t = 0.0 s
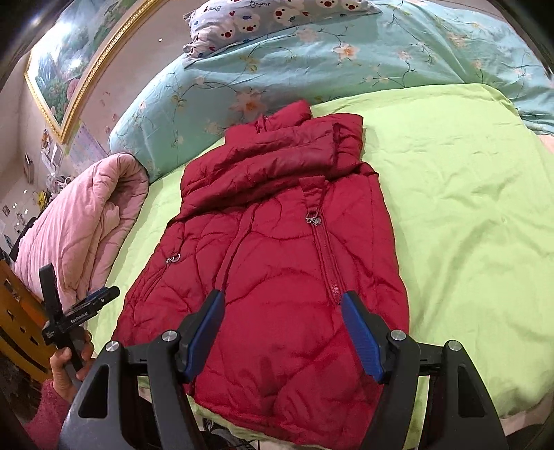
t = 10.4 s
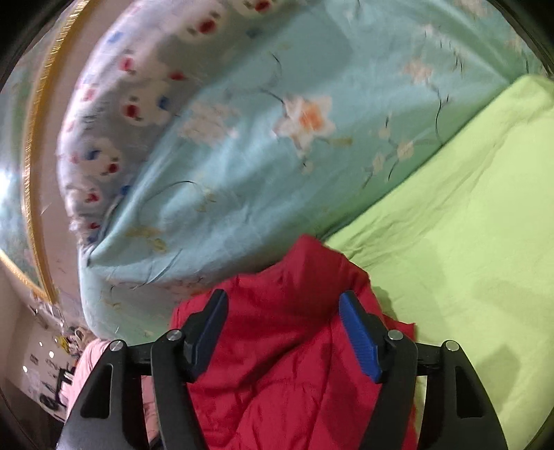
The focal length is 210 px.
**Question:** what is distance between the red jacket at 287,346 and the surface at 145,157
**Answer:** 31.1 cm

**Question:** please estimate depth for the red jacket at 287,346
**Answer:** 20.9 cm

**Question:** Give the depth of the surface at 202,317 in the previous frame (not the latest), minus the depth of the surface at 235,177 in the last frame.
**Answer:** -14.8 cm

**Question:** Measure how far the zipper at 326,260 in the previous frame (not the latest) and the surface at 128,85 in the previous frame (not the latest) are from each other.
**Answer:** 119.6 cm

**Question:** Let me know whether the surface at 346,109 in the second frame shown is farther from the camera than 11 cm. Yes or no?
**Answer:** yes

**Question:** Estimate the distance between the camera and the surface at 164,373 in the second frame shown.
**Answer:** 5.1 cm

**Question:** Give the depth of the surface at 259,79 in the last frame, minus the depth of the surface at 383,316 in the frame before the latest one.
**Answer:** 5.3 cm

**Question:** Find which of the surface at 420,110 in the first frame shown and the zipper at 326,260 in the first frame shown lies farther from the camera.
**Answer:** the surface at 420,110 in the first frame shown

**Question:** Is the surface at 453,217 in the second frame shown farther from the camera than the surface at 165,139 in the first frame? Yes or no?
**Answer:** no

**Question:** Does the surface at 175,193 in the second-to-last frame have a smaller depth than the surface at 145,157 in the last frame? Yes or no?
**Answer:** no

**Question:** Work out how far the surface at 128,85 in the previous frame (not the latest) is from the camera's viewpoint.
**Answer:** 64.5 cm

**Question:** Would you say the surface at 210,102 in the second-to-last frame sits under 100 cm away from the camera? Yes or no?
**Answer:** yes

